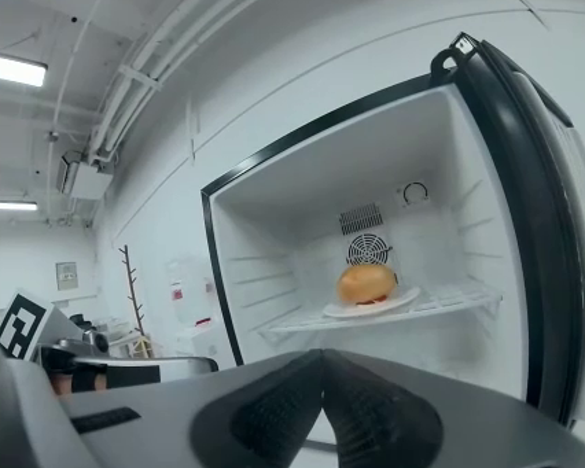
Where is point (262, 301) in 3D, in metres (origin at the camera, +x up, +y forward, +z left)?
(-0.122, 0.371, 0.056)

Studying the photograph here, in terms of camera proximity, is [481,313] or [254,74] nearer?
[481,313]

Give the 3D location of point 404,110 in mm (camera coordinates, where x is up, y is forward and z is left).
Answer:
(143, 196, -121)

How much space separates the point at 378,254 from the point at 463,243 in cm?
16.0

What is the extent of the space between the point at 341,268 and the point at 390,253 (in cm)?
11.1

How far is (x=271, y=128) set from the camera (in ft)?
3.788

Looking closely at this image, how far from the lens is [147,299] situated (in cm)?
195.1

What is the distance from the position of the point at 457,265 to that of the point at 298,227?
349 mm

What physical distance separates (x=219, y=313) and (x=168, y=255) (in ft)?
2.503

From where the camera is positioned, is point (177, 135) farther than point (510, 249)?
Yes

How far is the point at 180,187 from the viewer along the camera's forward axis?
64.43 inches

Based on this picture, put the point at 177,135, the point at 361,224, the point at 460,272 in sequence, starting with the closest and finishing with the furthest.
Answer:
the point at 460,272 < the point at 361,224 < the point at 177,135

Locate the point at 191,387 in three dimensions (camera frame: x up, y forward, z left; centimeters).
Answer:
(-5.6, 6.4, 3.9)

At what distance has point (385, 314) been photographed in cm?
23.4

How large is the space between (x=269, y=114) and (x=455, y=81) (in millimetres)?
1193

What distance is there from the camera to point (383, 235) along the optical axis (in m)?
0.386

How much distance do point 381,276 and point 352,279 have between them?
0.043m

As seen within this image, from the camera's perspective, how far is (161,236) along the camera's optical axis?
1784mm

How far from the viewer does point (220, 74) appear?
1480mm

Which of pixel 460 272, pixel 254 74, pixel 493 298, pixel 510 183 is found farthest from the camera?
pixel 254 74

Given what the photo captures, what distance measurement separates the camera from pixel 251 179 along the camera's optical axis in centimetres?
31.0

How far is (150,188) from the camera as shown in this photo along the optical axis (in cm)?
197.4
